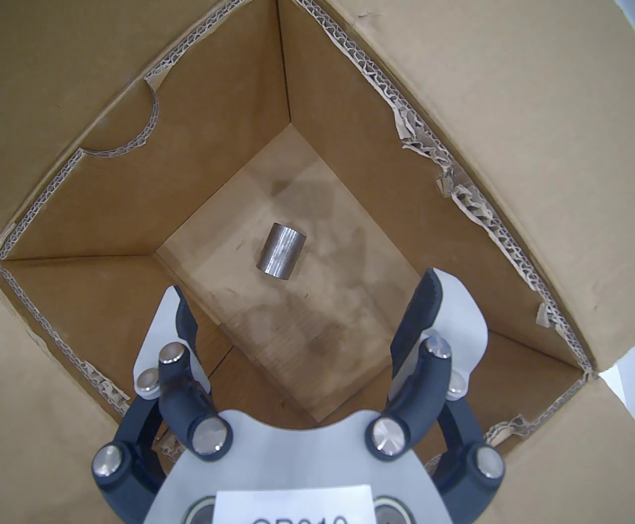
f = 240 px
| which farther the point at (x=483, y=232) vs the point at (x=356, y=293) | The point at (x=356, y=293). |
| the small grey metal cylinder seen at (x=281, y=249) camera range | 24.3 centimeters. |
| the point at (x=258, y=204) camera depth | 26.7 centimeters. |
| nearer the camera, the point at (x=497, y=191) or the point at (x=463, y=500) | The point at (x=463, y=500). |
